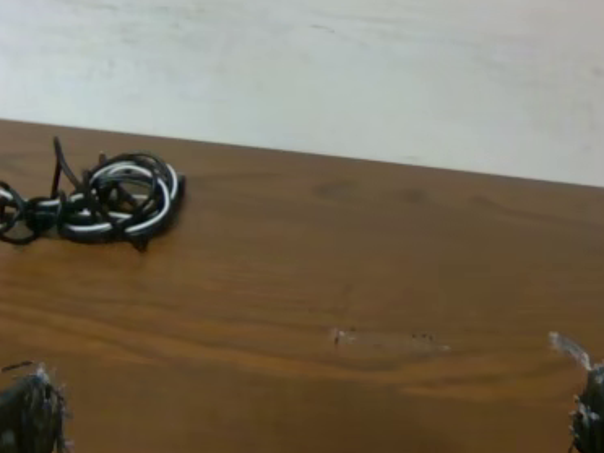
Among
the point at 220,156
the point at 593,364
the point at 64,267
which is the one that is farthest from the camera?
the point at 220,156

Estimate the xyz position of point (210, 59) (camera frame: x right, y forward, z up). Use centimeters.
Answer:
(-10.0, 57.4, 18.2)

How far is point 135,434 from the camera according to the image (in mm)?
277

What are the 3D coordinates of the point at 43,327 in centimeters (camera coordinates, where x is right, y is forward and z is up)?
(-16.7, 33.7, -6.5)

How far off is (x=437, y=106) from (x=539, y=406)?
14.13 inches

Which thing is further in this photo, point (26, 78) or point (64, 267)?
point (26, 78)

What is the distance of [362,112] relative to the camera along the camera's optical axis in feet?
1.95

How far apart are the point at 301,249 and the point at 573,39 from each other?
1.197ft

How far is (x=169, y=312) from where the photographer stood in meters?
0.36

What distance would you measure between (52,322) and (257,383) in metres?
0.14

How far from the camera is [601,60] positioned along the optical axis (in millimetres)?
550

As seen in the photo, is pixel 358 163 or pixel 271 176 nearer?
pixel 271 176

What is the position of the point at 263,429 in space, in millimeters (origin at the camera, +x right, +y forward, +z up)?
(-21, 288, -111)

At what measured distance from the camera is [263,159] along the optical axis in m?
0.59

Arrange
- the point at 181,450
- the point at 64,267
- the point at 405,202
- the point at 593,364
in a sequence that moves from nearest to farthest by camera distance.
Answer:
the point at 181,450 < the point at 593,364 < the point at 64,267 < the point at 405,202

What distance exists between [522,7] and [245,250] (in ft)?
1.22

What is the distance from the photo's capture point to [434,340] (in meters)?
0.36

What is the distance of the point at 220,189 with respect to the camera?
52.4 cm

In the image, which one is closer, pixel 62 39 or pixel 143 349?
pixel 143 349

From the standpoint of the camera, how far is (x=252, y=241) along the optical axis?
44.8 cm

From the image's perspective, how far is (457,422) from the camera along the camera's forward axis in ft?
1.00

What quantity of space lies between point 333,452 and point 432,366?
97 millimetres

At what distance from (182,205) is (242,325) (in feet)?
0.56
